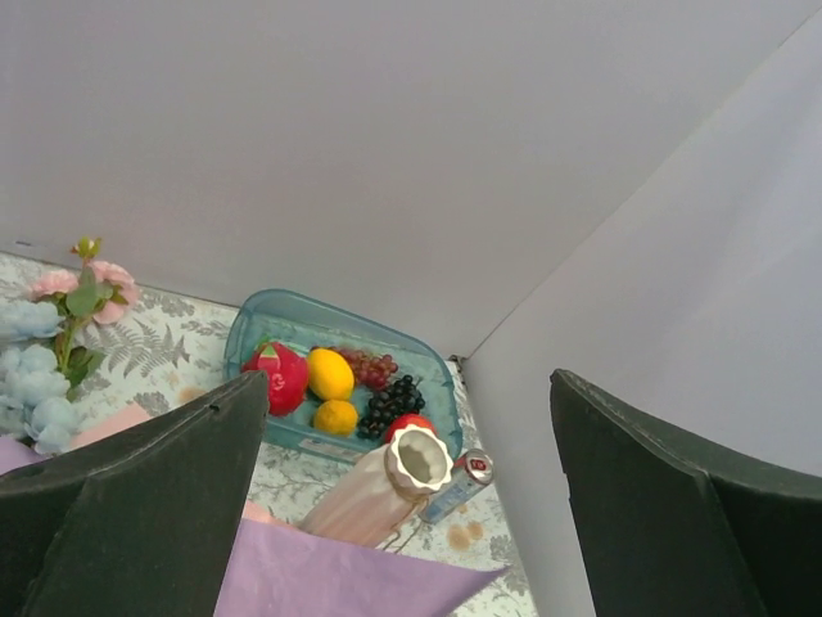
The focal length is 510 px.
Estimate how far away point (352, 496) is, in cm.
51.5
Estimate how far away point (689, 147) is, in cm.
76.3
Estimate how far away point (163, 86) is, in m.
0.572
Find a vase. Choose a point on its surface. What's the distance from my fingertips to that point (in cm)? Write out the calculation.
Where the fingertips would meet: pixel (406, 379), depth ≈ 14.9 cm
Vase: pixel (389, 485), depth ≈ 48.4 cm
Forward = object depth − fingertip depth = 48.4 − 14.9 = 33.5 cm
Right of the fingertips ≈ -1.9 cm
Down from the fingertips ≈ 14.5 cm
Straight-line distance = √(forward² + right² + down²) = √(33.5² + (-1.9)² + 14.5²) = 36.6 cm
